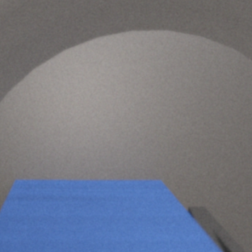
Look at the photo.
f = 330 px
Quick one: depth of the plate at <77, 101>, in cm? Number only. 11.2
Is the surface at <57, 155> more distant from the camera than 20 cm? no
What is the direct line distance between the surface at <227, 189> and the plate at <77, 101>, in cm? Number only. 6.4
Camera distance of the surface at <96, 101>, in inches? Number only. 4.5
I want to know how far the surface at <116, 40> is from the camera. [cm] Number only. 11.1
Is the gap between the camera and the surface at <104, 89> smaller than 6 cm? no
